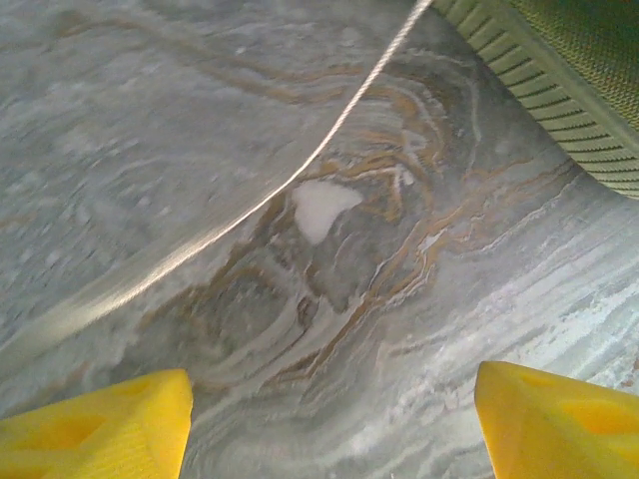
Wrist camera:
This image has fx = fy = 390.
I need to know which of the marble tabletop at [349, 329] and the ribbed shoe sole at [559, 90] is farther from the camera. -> marble tabletop
